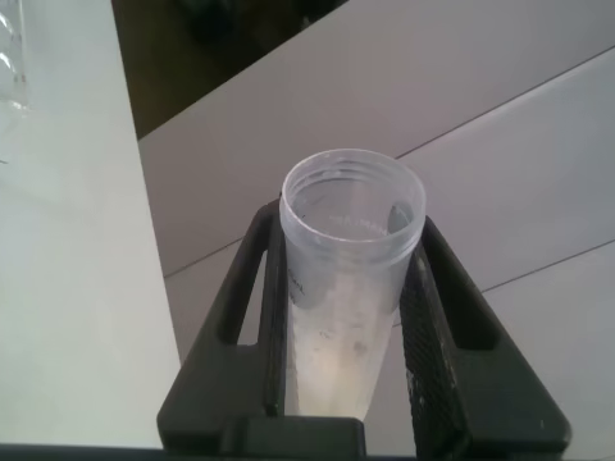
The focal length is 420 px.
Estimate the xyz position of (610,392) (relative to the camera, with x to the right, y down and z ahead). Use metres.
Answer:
(0.476, 0.254, 0.645)

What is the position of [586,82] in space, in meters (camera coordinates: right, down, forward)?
(0.669, -0.355, 0.996)

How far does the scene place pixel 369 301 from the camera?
0.109 metres

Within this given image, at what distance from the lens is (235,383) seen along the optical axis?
2.76 inches

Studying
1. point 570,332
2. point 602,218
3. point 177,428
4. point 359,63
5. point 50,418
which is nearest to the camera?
point 177,428

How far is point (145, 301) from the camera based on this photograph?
0.359 metres

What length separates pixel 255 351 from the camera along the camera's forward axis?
0.077m

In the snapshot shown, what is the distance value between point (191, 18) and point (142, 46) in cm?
92.6

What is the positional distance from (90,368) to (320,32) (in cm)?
99.7

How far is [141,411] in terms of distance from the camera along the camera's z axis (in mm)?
304

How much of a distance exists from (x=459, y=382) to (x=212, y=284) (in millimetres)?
1238

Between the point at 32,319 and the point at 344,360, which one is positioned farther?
the point at 32,319

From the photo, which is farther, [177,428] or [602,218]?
[602,218]

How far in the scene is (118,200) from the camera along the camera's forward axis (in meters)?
0.387

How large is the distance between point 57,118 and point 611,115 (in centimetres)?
110.7

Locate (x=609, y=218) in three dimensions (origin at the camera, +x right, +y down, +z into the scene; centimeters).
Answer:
(65.5, -2.6, 89.8)

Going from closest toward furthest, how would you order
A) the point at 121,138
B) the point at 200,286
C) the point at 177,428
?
1. the point at 177,428
2. the point at 121,138
3. the point at 200,286

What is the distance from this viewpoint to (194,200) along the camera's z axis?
1.252 meters

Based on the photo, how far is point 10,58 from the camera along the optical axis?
0.843 ft

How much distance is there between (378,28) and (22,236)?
973 mm

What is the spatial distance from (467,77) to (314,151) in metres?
0.424

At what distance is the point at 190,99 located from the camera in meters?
2.570

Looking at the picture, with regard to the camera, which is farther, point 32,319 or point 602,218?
point 602,218
